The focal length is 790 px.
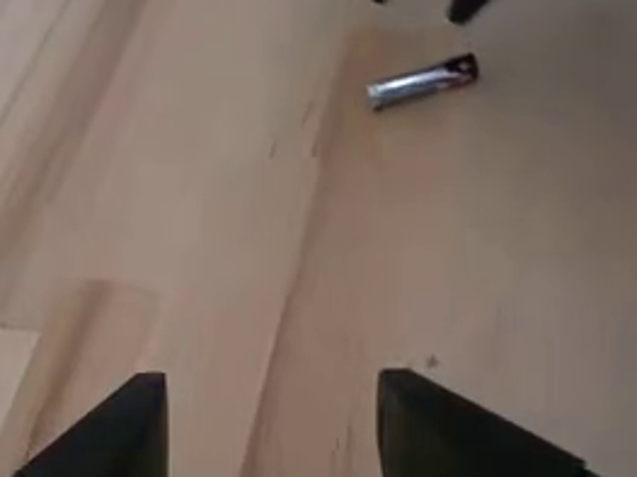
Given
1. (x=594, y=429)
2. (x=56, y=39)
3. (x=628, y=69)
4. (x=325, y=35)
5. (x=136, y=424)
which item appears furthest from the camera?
(x=56, y=39)

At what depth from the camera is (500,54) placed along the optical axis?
33.5 centimetres

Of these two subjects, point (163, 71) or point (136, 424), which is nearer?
point (136, 424)

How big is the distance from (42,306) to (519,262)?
0.178 m

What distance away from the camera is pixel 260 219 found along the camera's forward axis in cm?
30.6

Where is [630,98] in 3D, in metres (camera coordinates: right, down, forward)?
(0.112, -0.051, 0.310)

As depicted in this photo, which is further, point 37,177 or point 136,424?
point 37,177

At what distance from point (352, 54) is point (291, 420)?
0.554 feet

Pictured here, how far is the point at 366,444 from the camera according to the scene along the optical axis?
24.8cm

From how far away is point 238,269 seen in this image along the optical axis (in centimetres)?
29.4

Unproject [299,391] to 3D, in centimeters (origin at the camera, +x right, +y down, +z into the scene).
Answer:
(-0.7, 5.1, 26.1)

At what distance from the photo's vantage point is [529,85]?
0.322 meters

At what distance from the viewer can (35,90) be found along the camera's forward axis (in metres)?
0.375

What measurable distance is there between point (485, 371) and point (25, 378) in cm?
16.3

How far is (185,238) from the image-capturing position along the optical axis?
1.005ft

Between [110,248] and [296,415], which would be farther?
[110,248]

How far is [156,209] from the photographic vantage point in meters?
0.317

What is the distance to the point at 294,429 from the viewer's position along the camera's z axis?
0.253 m

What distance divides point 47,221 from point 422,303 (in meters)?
0.161

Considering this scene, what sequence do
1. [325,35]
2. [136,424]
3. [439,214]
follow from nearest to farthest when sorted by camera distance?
[136,424], [439,214], [325,35]

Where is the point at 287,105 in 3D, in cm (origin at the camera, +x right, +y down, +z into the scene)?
(-1.5, -5.6, 33.9)

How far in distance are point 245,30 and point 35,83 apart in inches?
4.27

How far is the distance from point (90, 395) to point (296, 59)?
174mm
